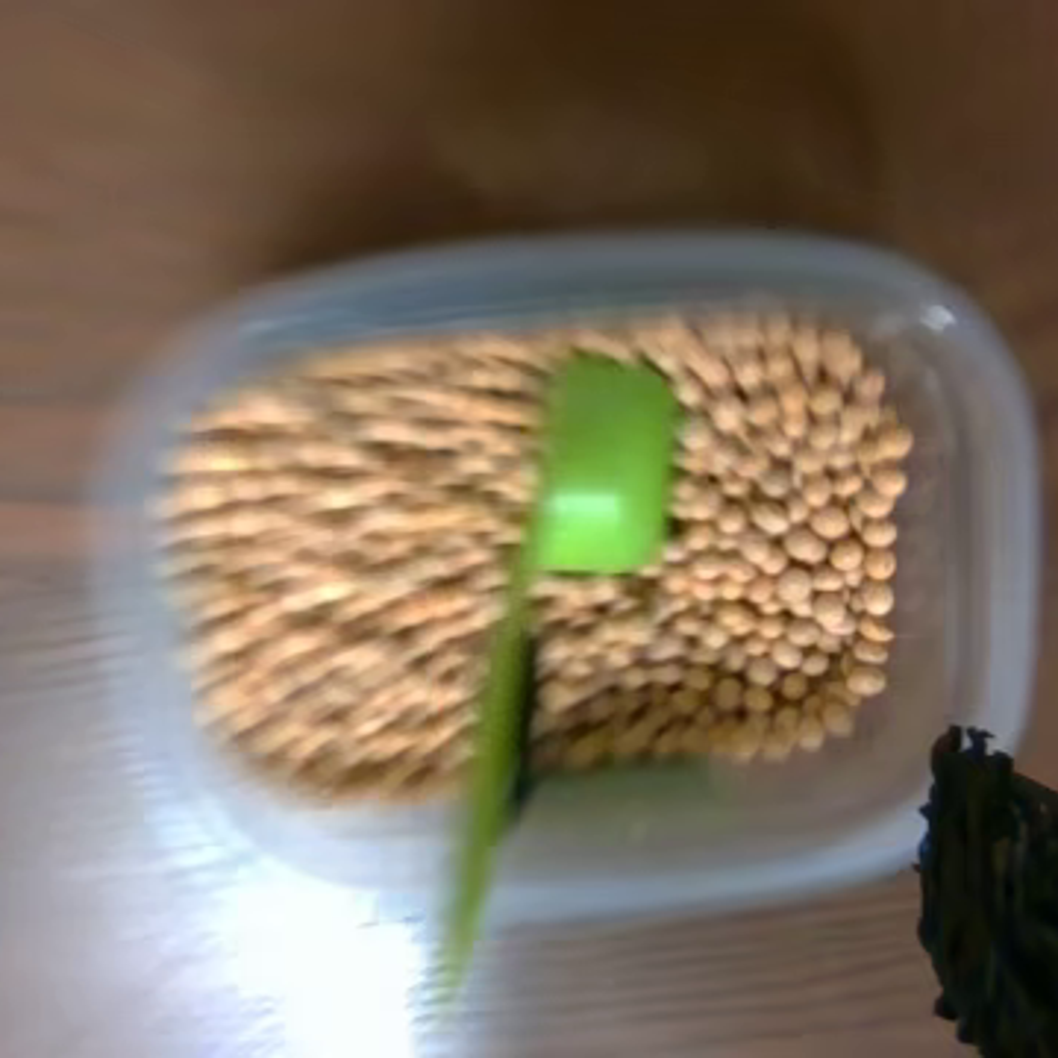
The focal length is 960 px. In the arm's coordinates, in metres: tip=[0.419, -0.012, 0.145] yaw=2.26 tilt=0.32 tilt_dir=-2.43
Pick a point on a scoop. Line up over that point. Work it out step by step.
Scoop: at (612, 415)
Where the gripper would land: (423, 648)
Offset right in the picture ≈ 0.036 m
Offset up in the picture ≈ 0.045 m
Picture right, in the arm's axes = (cos(yaw), sin(yaw)) = (cos(2.26), sin(2.26)) = (-0.636, 0.772)
Picture up, in the arm's axes = (-sin(yaw), cos(yaw)) = (-0.772, -0.636)
Move = offset right × picture right + offset up × picture up = 0.036 × (-0.636, 0.772) + 0.045 × (-0.772, -0.636) = (-0.058, -0.001) m
New position = tip + move = (0.419, -0.012) + (-0.058, -0.001) = (0.361, -0.013) m
Length of the move = √((-0.058)² + (-0.001)²) = 0.058 m
Already lined up (within 0.02 m)? 0.058 ≥ 0.02, so no
